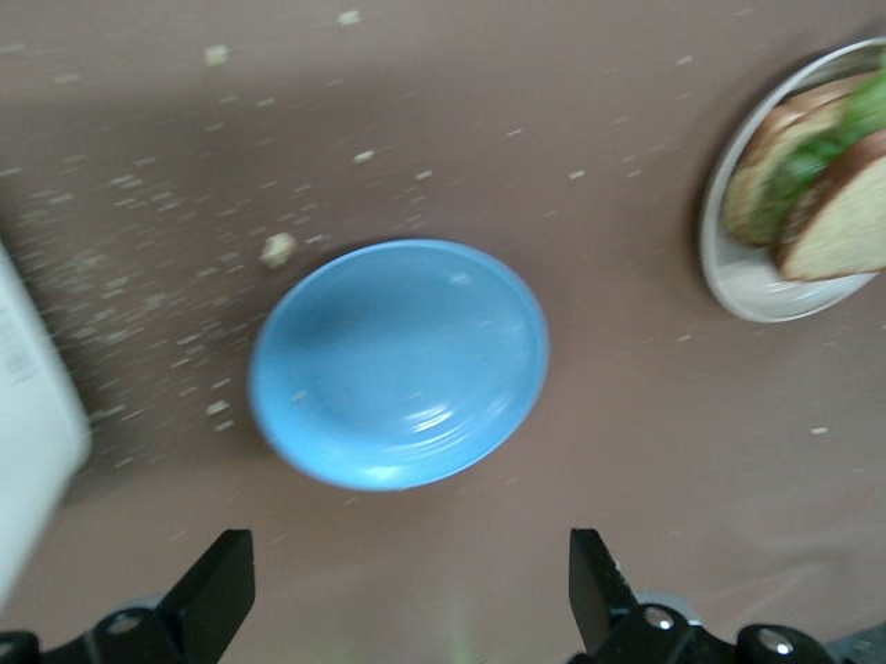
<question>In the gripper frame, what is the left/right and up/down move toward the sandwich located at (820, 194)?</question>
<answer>Right: 23.5cm and up: 13.5cm</answer>
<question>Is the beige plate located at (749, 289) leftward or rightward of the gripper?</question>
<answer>Right</answer>
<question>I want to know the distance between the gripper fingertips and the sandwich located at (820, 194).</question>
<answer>~32.0cm</answer>
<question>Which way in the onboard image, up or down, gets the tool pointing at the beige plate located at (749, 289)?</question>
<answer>Up</answer>
